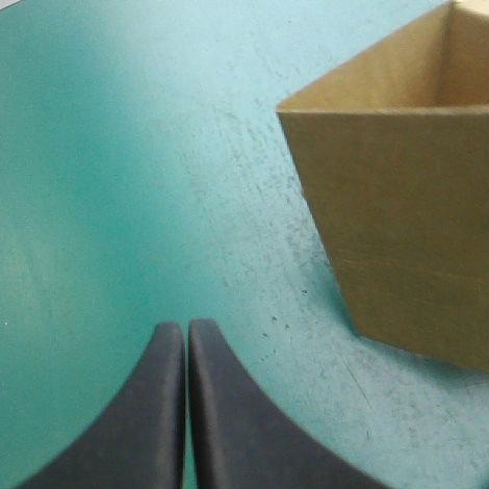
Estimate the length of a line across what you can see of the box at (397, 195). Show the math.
Real size ≈ 19.6 cm
Edge pixels: (397, 31), (397, 345)
Apparent size = 345 - 31 = 314 px
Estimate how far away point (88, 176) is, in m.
0.458
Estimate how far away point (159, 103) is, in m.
0.471
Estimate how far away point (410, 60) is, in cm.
32.7
